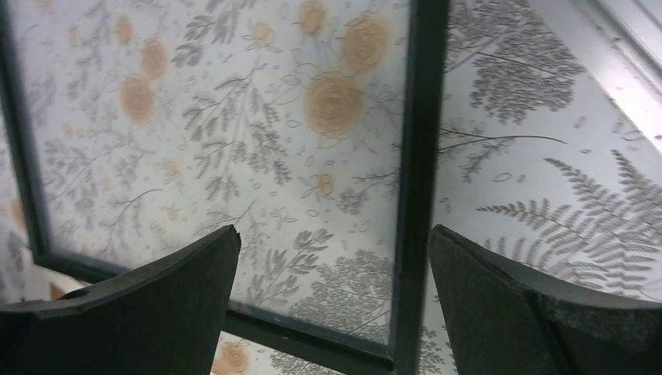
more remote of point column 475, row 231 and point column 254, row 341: Point column 254, row 341
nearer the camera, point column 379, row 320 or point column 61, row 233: Point column 379, row 320
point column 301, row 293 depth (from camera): 10.1 inches
